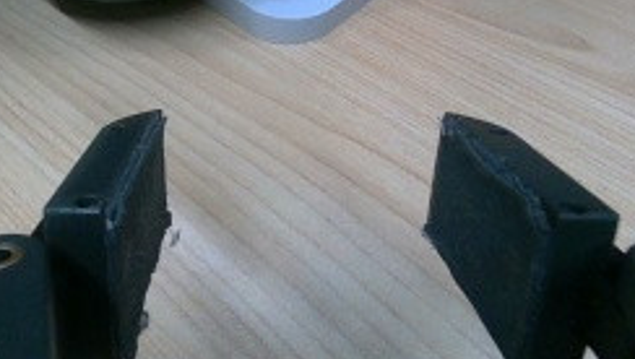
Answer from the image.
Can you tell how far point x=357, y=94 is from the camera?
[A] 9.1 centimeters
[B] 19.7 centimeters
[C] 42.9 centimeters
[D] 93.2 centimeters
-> B
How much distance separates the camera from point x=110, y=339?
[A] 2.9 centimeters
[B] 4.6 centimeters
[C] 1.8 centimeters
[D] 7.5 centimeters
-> D
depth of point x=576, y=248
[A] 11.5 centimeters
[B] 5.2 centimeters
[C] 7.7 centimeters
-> C
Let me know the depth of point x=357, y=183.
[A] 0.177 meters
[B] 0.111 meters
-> A
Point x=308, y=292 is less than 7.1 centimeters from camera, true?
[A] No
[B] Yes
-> A
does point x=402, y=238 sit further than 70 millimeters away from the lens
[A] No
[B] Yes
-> B
